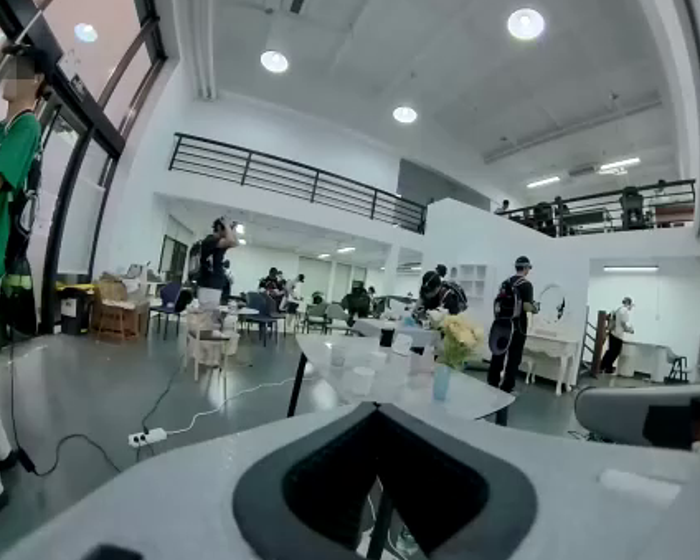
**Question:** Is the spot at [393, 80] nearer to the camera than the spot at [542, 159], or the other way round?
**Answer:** spot at [393, 80]

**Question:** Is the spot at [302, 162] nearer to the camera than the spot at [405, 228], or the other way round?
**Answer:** spot at [302, 162]

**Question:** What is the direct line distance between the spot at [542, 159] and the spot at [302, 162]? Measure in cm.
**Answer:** 647

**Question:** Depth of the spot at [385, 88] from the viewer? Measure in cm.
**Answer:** 465

